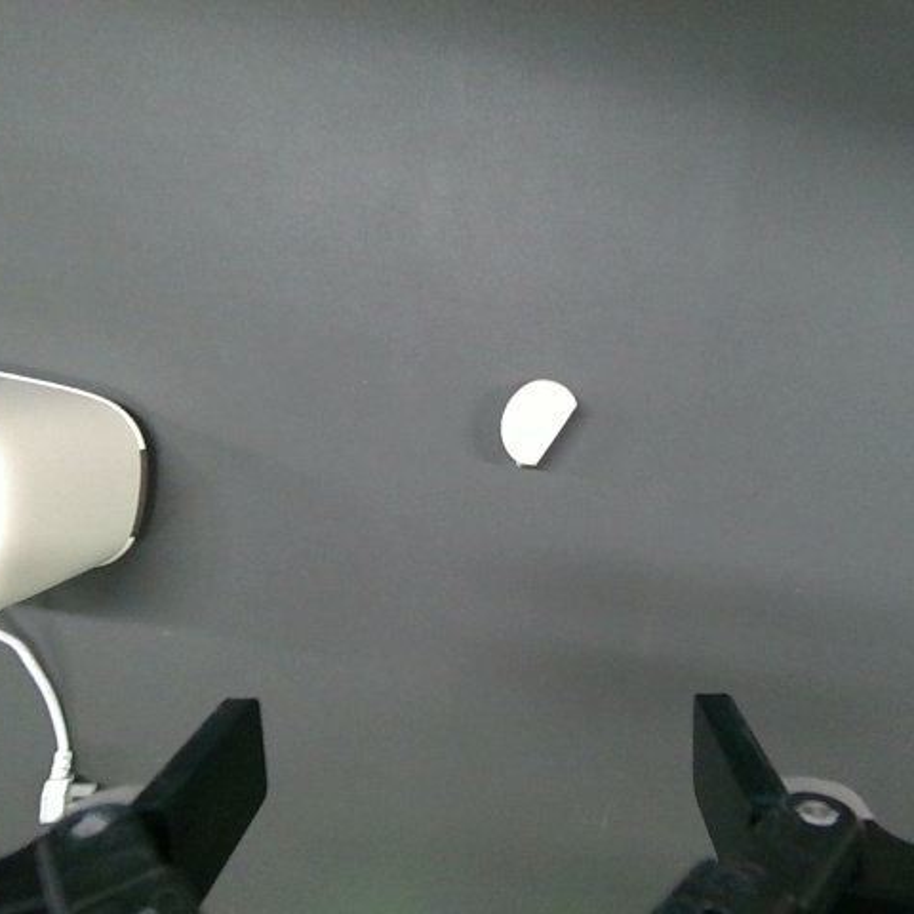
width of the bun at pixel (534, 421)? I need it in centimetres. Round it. 4 centimetres
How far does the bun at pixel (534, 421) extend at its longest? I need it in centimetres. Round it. 6 centimetres
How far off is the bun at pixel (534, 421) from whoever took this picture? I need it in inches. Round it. 21 inches
